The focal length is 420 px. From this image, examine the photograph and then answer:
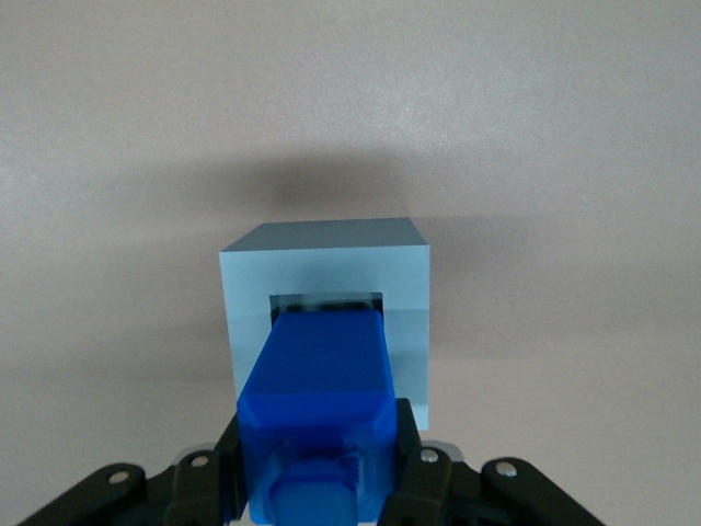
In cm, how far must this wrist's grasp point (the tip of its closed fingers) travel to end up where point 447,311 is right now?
13.4

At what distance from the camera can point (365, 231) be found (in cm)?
21.4

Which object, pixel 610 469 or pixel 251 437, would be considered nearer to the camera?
pixel 251 437

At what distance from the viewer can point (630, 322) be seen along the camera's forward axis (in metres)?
0.27

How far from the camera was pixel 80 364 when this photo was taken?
0.28 metres

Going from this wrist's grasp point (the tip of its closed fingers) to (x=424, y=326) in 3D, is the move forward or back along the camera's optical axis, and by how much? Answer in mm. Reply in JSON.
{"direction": "forward", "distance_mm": 32}

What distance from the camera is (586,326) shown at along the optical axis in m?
0.27

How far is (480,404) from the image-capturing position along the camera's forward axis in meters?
0.28

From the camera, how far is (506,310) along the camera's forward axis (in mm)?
267

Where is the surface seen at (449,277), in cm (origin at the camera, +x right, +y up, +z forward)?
(5.9, -0.9, 26.3)

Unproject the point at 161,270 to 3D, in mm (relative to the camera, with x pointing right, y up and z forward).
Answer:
(-122, -4, 266)

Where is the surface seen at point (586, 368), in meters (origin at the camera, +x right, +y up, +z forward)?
(0.152, -0.069, 0.276)

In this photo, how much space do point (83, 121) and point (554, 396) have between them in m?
0.34

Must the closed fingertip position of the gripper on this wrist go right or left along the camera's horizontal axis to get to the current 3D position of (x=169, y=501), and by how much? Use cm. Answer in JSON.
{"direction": "left", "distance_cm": 3.3}

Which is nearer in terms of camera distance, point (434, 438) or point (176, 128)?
point (176, 128)

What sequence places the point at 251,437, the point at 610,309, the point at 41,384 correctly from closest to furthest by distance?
the point at 251,437 < the point at 610,309 < the point at 41,384

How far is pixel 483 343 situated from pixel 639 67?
0.596ft

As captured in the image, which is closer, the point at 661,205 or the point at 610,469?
the point at 661,205

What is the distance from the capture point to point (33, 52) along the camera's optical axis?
235mm

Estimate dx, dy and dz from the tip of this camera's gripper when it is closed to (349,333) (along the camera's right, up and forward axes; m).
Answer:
(0.008, 0.027, 0.003)

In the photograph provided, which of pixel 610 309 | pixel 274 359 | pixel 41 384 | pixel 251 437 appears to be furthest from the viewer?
pixel 41 384

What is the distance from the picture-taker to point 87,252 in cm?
26.4

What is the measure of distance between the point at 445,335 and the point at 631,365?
12.5 cm

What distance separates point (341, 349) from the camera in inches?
5.75

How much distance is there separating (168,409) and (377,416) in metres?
0.23

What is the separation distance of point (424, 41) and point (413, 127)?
0.05 metres
